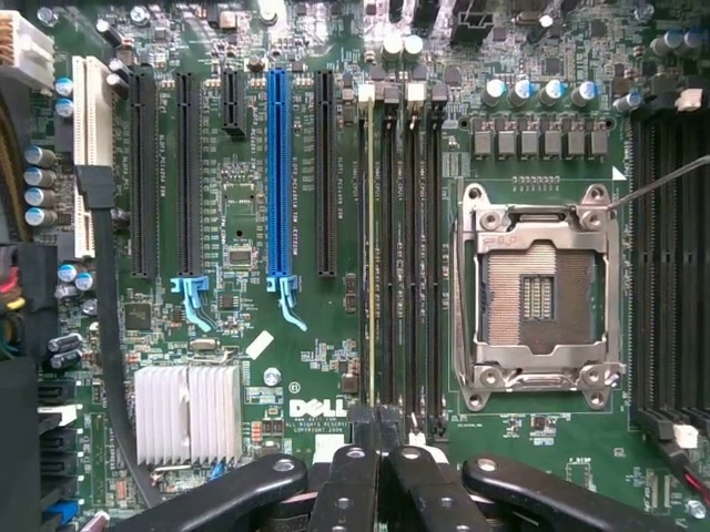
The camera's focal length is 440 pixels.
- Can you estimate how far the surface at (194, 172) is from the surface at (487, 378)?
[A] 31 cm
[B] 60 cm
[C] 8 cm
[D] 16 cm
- D
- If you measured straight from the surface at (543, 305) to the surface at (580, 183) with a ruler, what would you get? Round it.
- 6 cm.
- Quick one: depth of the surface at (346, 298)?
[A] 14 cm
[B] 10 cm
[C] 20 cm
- C
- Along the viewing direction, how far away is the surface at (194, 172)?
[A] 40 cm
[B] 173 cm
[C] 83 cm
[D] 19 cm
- D
